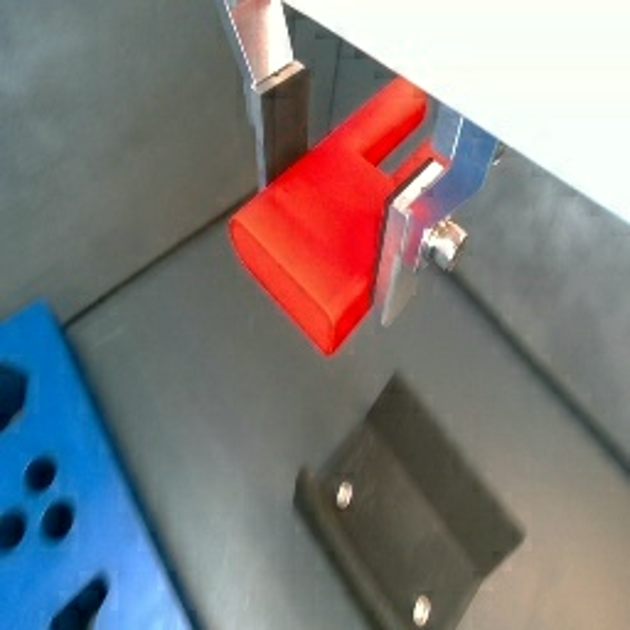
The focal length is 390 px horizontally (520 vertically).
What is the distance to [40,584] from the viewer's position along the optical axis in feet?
0.701

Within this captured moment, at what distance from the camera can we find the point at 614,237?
315 millimetres

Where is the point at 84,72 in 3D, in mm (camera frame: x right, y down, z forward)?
(-179, -147, 306)

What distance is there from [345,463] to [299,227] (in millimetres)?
194

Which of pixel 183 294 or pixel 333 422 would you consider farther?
pixel 183 294

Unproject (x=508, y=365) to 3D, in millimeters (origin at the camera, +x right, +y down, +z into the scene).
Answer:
(183, 33, 349)

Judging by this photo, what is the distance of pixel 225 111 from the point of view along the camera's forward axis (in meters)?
0.369

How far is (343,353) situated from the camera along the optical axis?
1.119 feet

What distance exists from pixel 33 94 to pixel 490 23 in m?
0.342

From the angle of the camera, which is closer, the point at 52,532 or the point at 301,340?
the point at 52,532

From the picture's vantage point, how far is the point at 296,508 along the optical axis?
276 millimetres

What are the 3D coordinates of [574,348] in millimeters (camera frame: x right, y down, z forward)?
(230, 20, 329)

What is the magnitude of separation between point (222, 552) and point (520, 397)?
0.874 feet

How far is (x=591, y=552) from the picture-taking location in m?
0.291

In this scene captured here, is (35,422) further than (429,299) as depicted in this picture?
No

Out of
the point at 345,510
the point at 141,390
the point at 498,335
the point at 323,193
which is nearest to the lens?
the point at 323,193

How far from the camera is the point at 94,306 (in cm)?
33.6

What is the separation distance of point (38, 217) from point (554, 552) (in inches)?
17.53

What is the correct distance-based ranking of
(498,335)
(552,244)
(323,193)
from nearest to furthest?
(323,193)
(552,244)
(498,335)

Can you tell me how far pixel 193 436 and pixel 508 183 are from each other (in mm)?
322

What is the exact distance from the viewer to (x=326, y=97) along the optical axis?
1.398 ft

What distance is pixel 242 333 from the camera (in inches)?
13.43

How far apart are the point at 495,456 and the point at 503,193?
0.583 feet
